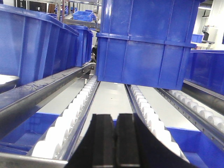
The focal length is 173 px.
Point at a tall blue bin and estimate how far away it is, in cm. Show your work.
Location: (146, 59)
Endpoints: (97, 34), (195, 45)
Size in the image = √((195 − 97)² + (45 − 34)²) = 99 px
Actual size ≈ 32.3 cm
Depth = focal length × actual size ÷ size in the image = 173 × 32.3 ÷ 99 = 56.4 cm
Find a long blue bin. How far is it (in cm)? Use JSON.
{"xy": [38, 42], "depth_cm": 38.5}
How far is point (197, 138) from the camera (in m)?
0.995
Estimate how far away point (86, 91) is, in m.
0.495
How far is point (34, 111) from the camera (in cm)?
32.8
